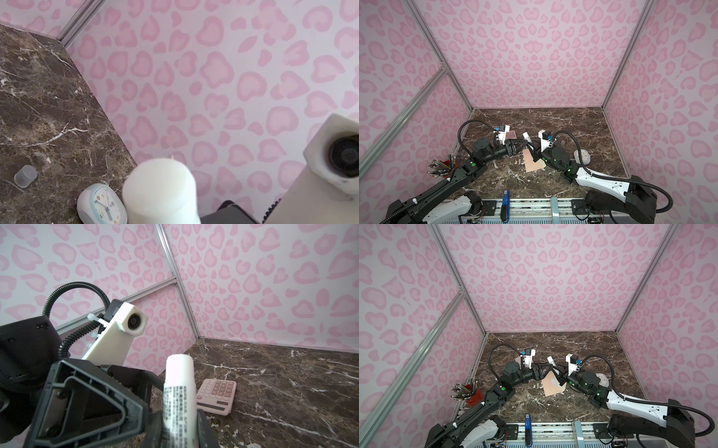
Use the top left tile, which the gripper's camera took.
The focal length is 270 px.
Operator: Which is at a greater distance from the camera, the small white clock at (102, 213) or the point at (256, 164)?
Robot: The point at (256, 164), it's more distant.
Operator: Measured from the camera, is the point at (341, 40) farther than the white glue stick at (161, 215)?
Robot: Yes
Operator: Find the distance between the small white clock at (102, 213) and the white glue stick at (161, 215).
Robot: It's about 41.0 centimeters.
